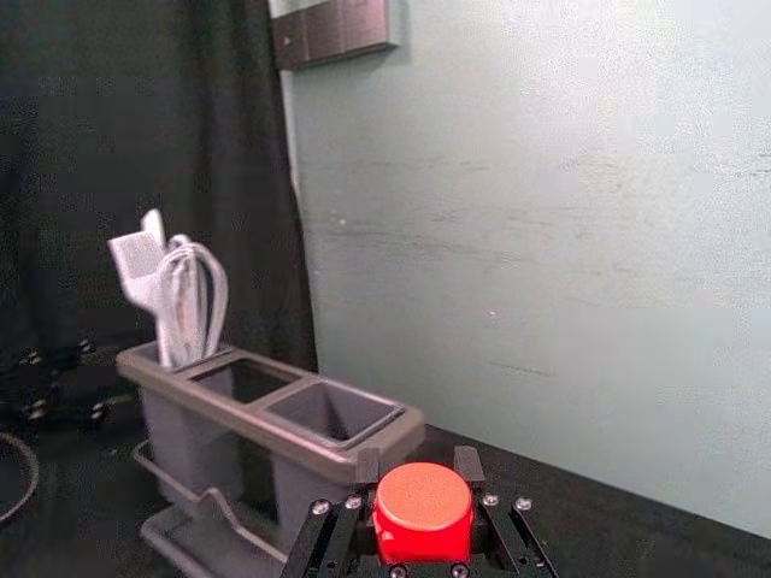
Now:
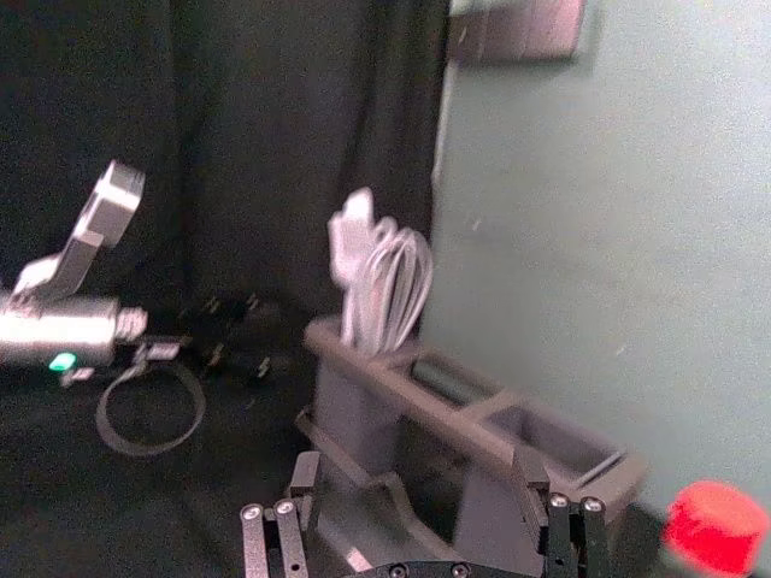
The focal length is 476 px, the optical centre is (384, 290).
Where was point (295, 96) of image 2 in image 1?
[123, 126]
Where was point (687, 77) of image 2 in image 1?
[488, 50]
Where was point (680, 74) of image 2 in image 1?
[481, 47]
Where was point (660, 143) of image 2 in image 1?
[481, 114]
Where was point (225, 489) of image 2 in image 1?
[73, 551]
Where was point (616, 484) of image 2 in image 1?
[390, 437]
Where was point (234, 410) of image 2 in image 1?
[91, 464]
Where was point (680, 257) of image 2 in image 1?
[520, 214]
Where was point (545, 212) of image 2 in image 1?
[399, 197]
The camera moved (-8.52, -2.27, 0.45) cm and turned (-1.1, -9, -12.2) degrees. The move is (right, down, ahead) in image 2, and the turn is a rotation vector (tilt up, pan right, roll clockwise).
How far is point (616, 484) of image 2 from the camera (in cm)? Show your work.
Same point in image 1: (390, 437)
Lens distortion: small
Corrected for the turn = (390, 437) rotated by (1.1, 9, 12.2) degrees = (434, 434)
Shift in x = 434 - 616 = -182 px
Pixels from centre = 434 - 384 = 50 px
Depth = (focal length · move right - pixels from centre · move ahead) / shift = (476 · (-8.52) - 50 · 0.45) / (-182) = (-4055.52 - 22.5) / (-182) = -4078.02 / (-182) = 22.4 cm
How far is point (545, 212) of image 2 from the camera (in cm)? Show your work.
Same point in image 1: (399, 197)
Lens distortion: small
Corrected for the turn = (399, 197) rotated by (1.1, 9, 12.2) degrees = (495, 199)
Shift in x = 495 - 545 = -50 px
Pixels from centre = 495 - 384 = 111 px
Depth = (focal length · move right - pixels from centre · move ahead) / shift = (476 · (-8.52) - 111 · 0.45) / (-50) = (-4055.52 - 49.95) / (-50) = -4105.47 / (-50) = 82.1 cm
